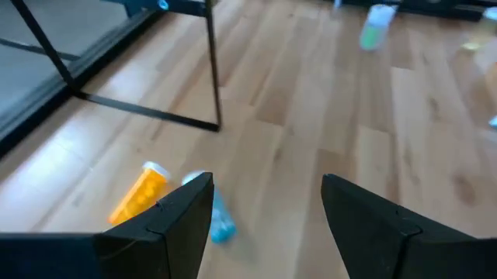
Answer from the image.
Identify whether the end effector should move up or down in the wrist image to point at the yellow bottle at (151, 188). Down
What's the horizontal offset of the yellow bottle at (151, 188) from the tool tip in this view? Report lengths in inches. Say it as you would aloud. Left: four inches
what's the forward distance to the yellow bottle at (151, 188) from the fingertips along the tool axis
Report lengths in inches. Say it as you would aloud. Four inches
